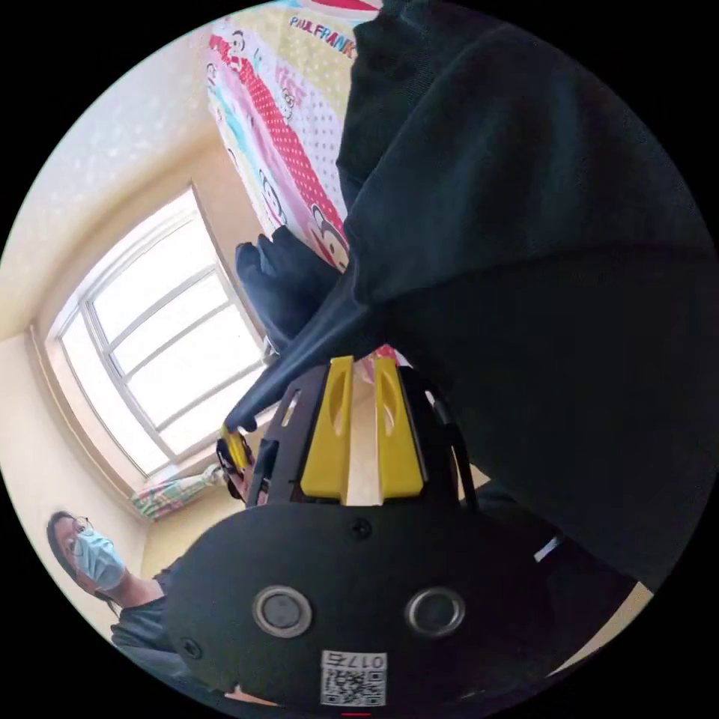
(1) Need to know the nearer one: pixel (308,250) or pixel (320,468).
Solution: pixel (320,468)
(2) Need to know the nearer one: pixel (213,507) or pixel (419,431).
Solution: pixel (419,431)
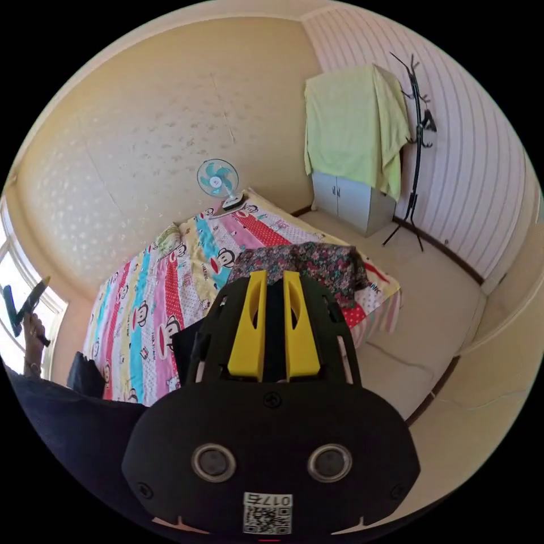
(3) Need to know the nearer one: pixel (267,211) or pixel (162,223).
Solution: pixel (267,211)
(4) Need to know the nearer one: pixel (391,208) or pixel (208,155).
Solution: pixel (208,155)
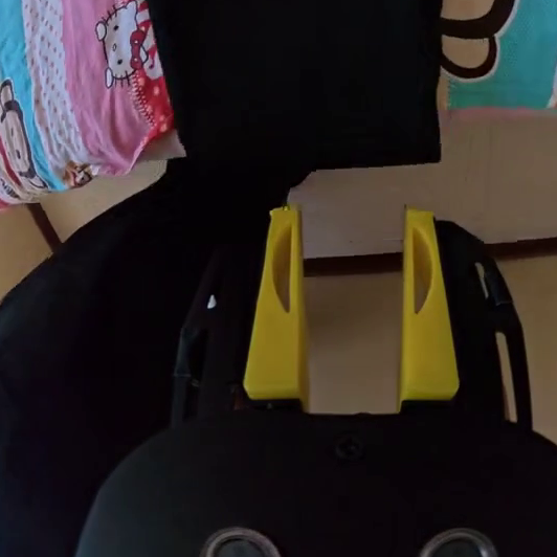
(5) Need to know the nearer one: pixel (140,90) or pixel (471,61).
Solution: pixel (471,61)
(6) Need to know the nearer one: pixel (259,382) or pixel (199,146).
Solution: pixel (259,382)
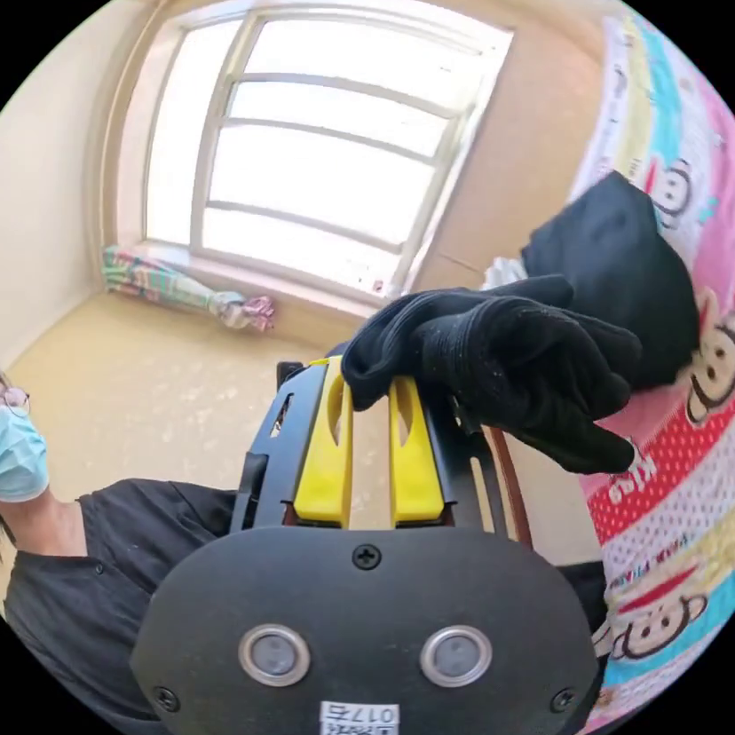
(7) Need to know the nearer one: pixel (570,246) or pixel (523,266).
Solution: pixel (570,246)
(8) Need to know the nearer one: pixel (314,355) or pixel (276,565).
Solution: pixel (276,565)
